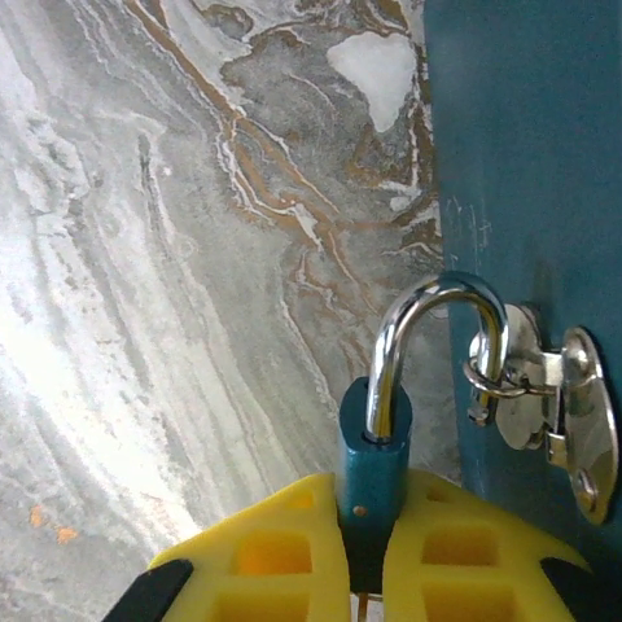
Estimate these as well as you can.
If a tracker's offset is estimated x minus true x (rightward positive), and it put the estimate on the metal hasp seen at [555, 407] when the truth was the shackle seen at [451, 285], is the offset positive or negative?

positive

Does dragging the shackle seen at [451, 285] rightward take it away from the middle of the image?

yes

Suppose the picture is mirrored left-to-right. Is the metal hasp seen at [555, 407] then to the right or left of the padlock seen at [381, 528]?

left

